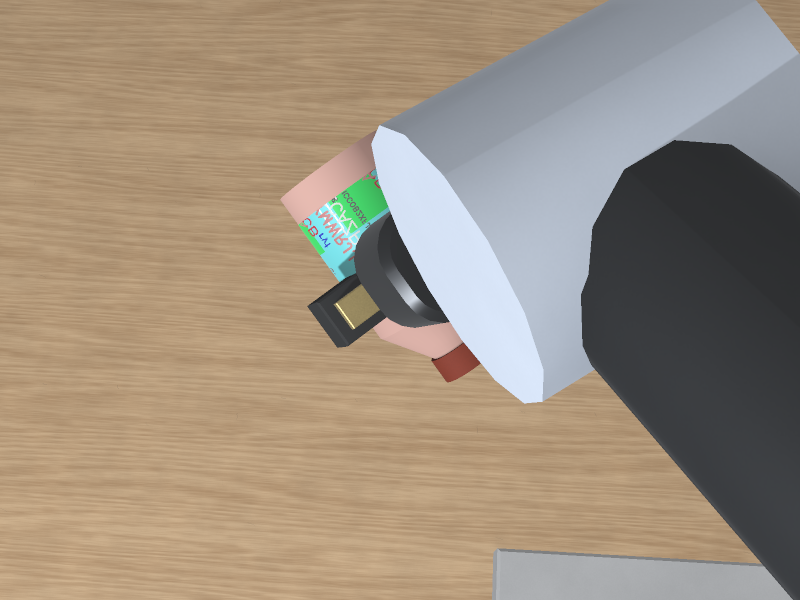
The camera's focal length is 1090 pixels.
The camera sees point (687, 322) at a depth of 9.5 in.
The camera sees point (707, 80) at a depth of 10.8 in.
The camera sees point (594, 379) at a depth of 60.1 in.
The camera sees point (483, 426) at a depth of 59.2 in.
The camera sees point (562, 99) at a depth of 10.8 in.
The camera sees point (746, 455) at a depth of 9.0 in.
Looking through the camera, point (790, 180) is about 11.1 in away.
